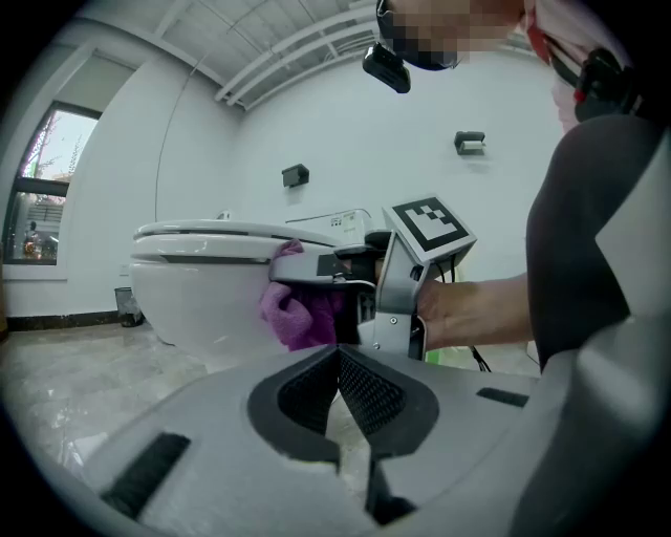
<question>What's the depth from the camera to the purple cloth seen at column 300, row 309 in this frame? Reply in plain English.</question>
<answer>From the viewpoint of this photo, the purple cloth seen at column 300, row 309 is 0.13 metres away.</answer>
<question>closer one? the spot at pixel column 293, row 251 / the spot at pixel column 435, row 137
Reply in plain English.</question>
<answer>For the spot at pixel column 293, row 251 versus the spot at pixel column 435, row 137, closer to the camera is the spot at pixel column 293, row 251.</answer>
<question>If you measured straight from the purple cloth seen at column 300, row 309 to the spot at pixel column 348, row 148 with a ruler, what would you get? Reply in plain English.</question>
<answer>Straight-line distance, the purple cloth seen at column 300, row 309 to the spot at pixel column 348, row 148: 1.15 metres.</answer>
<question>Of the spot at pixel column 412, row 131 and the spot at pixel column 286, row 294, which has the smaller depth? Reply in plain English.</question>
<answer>Between the spot at pixel column 412, row 131 and the spot at pixel column 286, row 294, the one that comes first in depth is the spot at pixel column 286, row 294.</answer>
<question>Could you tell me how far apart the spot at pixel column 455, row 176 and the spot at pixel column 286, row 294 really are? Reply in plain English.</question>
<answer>Measured in 3D, the distance from the spot at pixel column 455, row 176 to the spot at pixel column 286, row 294 is 1.01 metres.</answer>
